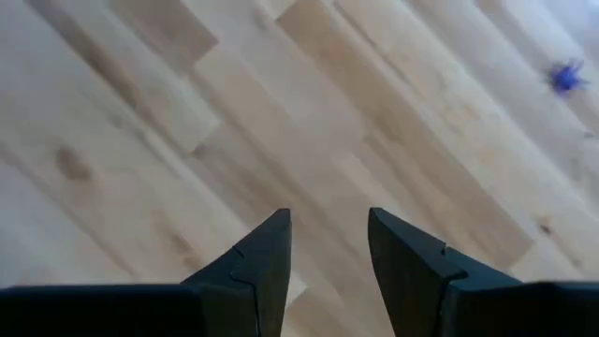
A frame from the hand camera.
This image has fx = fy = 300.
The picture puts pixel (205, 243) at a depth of 245 millimeters.
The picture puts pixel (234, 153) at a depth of 245 millimeters.
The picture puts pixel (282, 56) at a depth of 246 millimeters.
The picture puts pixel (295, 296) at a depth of 249 millimeters.
